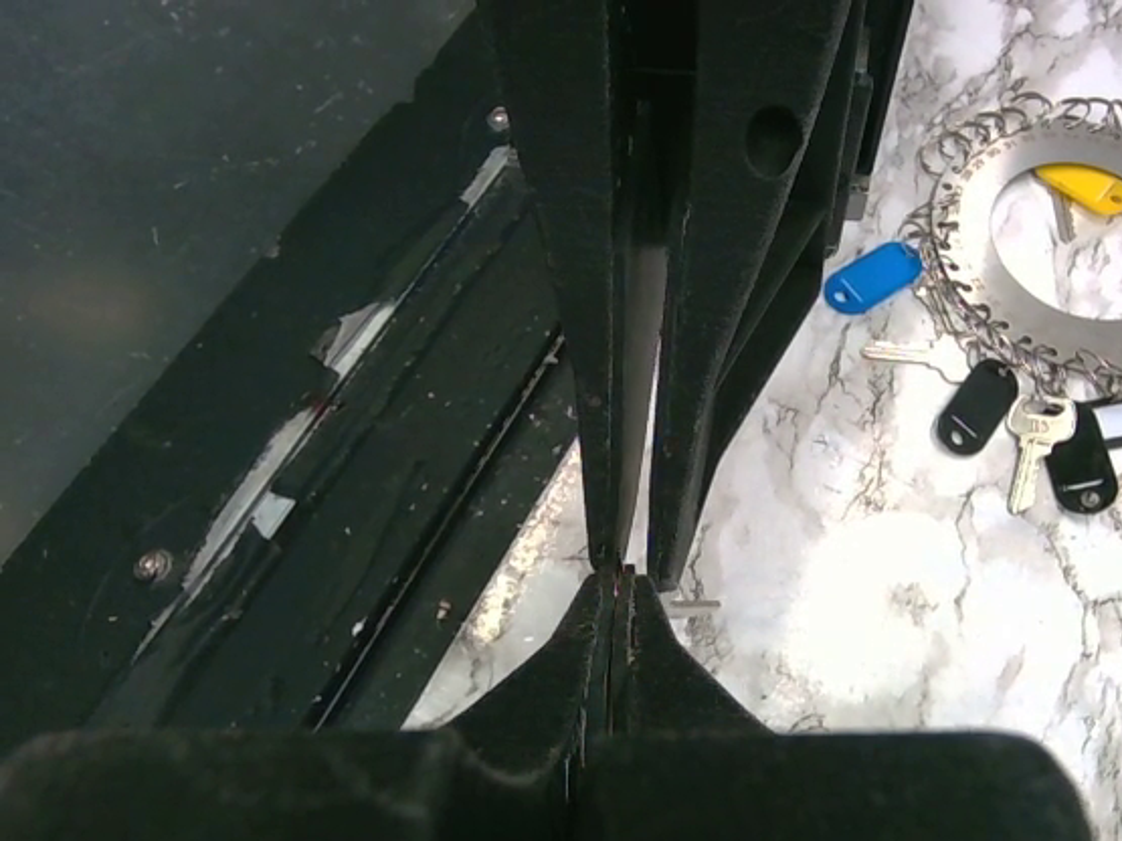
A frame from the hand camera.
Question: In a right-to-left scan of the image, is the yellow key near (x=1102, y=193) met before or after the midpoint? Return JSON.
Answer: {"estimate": "before"}

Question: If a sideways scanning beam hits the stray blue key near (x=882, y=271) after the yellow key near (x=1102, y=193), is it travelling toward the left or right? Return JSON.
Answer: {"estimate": "left"}

